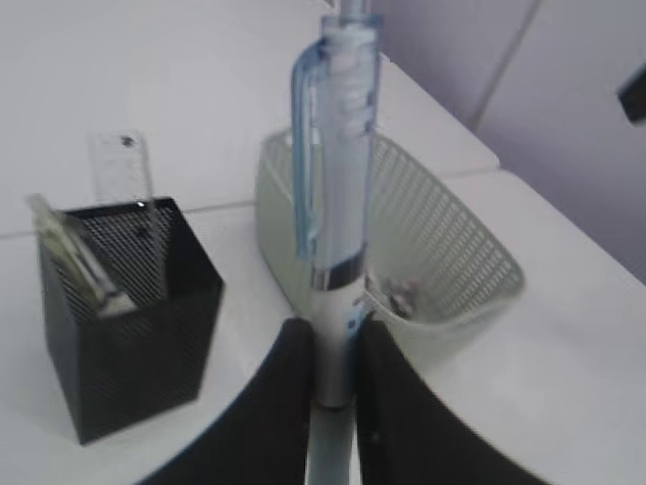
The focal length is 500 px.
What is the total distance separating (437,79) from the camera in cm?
89.6

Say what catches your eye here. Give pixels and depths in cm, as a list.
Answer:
- translucent blue plastic pen (339, 201): 9.3 cm

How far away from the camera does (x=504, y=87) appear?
761mm

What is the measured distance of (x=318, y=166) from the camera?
0.09m

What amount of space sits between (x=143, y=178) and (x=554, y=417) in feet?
1.18

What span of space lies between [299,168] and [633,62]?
0.65m

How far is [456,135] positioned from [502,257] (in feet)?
1.26

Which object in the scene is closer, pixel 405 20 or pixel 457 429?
pixel 457 429

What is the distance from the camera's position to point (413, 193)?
0.47 m

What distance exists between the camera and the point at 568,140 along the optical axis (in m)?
0.68

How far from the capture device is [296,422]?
0.08 meters

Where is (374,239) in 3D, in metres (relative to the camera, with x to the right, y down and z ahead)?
(0.050, -0.003, 0.494)

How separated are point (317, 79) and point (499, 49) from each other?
78.4cm

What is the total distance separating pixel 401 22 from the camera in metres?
0.99

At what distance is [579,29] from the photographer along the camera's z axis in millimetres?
648

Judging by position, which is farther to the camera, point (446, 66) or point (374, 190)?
point (446, 66)

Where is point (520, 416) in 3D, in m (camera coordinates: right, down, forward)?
(0.155, 0.136, 0.401)

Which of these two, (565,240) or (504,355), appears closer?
(504,355)
